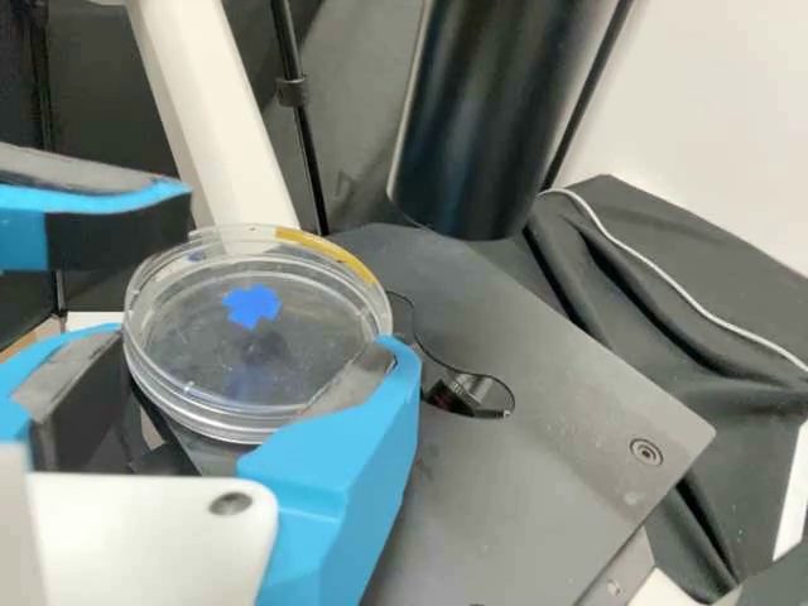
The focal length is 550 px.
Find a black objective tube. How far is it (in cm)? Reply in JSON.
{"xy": [498, 66], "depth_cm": 13.3}
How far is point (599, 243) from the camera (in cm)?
70.4
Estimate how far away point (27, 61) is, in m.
0.640
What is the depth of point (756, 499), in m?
0.453
